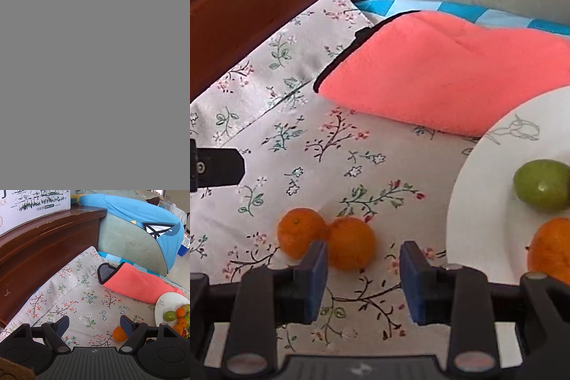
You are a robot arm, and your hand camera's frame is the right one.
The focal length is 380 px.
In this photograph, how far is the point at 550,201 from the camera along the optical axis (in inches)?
7.44

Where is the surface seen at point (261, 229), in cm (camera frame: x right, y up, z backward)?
(-8.3, -2.9, -26.3)

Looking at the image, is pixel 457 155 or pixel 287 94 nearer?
pixel 457 155

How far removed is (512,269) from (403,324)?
0.204 feet

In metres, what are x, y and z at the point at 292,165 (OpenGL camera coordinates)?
(-0.067, 0.018, -0.292)

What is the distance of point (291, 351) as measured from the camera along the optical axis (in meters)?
0.201

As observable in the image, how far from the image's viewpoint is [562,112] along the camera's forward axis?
226mm

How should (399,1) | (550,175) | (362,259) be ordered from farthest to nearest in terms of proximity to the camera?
(399,1) → (362,259) → (550,175)

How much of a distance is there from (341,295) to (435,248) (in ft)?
0.195

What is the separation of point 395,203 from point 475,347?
180 millimetres

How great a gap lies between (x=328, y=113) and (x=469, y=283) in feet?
0.840

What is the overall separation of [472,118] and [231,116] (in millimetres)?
234

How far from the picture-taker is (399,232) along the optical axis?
22.8cm

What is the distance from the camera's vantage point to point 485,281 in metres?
0.090

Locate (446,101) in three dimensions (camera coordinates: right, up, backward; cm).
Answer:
(4.6, 6.1, -26.0)

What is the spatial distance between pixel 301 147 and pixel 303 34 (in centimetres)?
15.5

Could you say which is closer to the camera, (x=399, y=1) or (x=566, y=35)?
(x=566, y=35)

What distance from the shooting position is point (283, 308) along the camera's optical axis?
0.092m

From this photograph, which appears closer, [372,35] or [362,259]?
[362,259]

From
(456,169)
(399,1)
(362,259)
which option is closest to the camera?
(362,259)

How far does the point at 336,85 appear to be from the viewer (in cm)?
30.1

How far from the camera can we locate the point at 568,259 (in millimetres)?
153

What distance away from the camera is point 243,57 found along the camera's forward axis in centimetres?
37.5
